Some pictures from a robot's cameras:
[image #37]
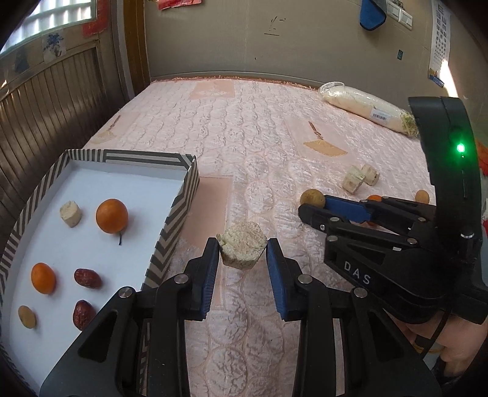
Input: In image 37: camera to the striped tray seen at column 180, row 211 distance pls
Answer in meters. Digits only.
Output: 0.15
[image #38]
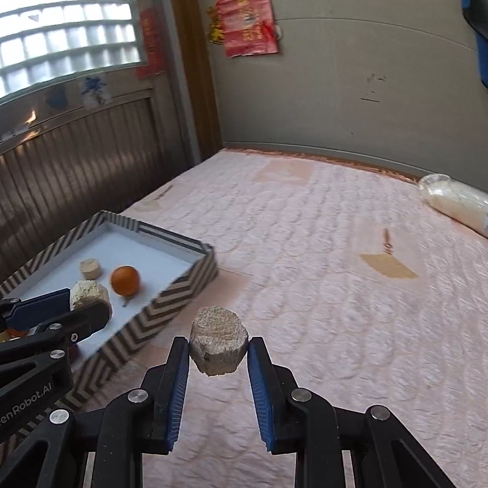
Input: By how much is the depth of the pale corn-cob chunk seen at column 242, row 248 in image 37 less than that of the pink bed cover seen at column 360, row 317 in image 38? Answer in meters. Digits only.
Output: 0.10
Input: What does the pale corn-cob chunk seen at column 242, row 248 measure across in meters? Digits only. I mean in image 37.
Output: 0.03
